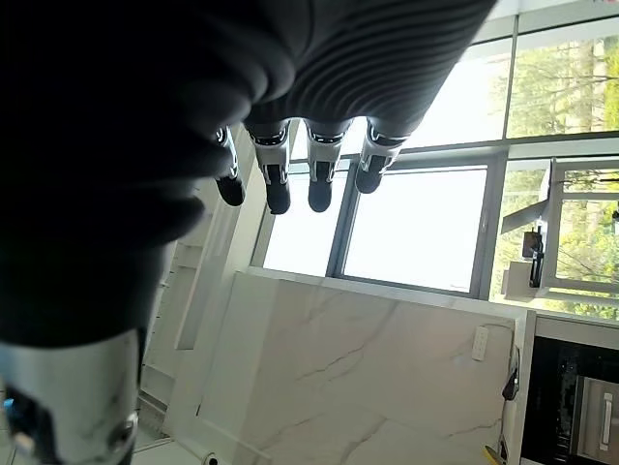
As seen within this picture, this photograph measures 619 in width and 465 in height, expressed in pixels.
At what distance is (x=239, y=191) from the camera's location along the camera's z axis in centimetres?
19.3

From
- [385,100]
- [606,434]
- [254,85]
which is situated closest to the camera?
[254,85]

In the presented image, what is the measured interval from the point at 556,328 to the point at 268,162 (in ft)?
4.974

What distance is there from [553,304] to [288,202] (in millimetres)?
1662

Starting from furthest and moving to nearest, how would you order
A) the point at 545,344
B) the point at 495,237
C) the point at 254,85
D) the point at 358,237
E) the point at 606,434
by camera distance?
the point at 358,237 > the point at 495,237 > the point at 545,344 > the point at 606,434 > the point at 254,85

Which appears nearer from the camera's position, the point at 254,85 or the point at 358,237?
the point at 254,85

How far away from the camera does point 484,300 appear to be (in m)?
1.531

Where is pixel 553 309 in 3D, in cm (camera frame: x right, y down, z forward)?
(115.4, 26.6, 134.7)

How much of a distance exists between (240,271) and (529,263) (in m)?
1.763

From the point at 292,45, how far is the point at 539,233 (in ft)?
5.615

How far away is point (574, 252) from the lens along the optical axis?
1.355m

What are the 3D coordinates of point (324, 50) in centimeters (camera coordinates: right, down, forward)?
(0.6, -4.1, 6.4)

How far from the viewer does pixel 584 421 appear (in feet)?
3.395

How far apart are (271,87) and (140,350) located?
0.060 meters

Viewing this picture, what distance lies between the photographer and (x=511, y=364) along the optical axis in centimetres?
142.0

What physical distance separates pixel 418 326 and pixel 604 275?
2.668 feet

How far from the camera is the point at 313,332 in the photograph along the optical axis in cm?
194.6

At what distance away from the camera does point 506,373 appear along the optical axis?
143.8 centimetres

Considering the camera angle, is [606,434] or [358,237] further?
[358,237]

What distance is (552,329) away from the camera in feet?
3.929

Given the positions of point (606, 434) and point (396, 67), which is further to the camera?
point (606, 434)

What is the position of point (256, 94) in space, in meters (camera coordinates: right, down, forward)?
(-0.007, -0.030, 0.060)

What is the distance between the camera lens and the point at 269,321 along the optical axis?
213.4cm
